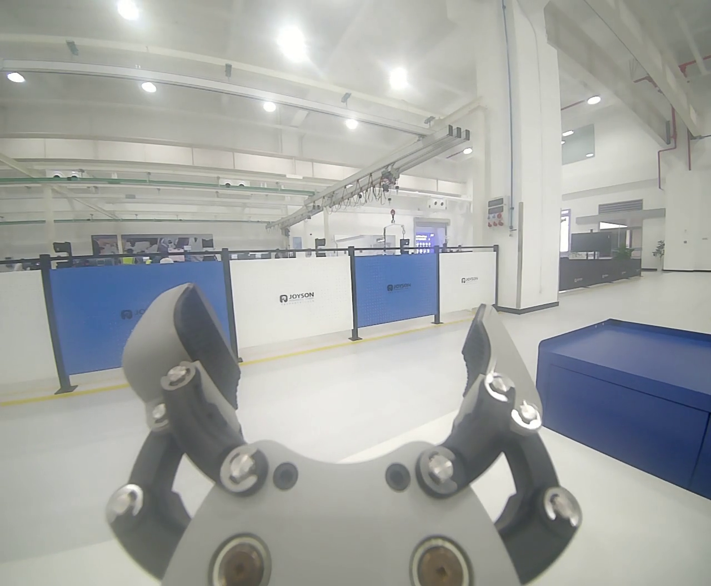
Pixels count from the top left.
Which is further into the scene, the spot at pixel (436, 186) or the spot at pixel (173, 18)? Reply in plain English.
The spot at pixel (436, 186), it's more distant.

